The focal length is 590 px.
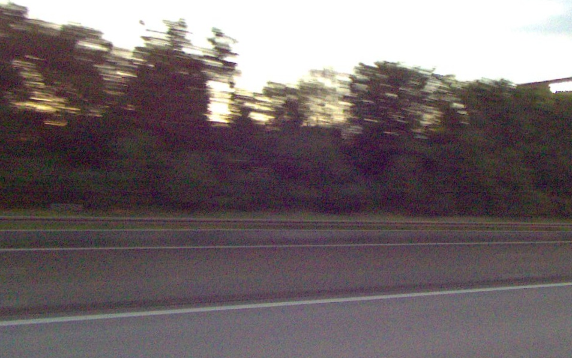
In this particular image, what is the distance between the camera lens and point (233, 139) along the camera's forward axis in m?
44.8

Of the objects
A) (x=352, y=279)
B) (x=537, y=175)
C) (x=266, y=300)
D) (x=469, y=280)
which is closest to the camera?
(x=266, y=300)

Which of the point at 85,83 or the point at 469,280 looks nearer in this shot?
the point at 469,280

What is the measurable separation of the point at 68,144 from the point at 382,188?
71.3ft

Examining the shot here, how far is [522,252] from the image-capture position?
13.0m

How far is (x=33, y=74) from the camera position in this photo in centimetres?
3539

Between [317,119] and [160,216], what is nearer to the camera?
[160,216]

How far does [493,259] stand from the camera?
1259cm

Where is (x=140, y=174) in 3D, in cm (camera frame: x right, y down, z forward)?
(-815, -22, 3383)

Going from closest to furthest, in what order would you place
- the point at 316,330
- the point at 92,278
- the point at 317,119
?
1. the point at 316,330
2. the point at 92,278
3. the point at 317,119

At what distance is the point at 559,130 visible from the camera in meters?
58.8

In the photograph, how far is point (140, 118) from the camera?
36652 mm

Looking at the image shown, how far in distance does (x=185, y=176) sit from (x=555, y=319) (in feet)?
94.4

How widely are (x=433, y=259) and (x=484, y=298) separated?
5.55 ft

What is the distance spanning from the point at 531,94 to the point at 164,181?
133ft

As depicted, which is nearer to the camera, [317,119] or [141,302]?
[141,302]

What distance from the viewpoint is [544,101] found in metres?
60.4

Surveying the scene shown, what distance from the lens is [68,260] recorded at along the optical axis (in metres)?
8.62

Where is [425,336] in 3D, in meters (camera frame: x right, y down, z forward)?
(1.71, 1.85, 7.07)

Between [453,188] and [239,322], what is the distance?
41.9 meters

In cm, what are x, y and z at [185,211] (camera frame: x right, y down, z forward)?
(-602, 191, 3572)

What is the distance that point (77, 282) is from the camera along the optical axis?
28.3 feet

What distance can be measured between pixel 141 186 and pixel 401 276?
25.4 meters
